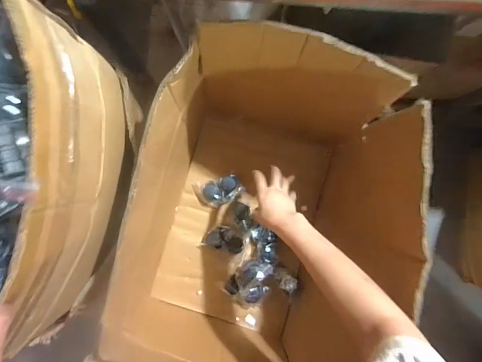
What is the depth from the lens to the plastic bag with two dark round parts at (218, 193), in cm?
85.7
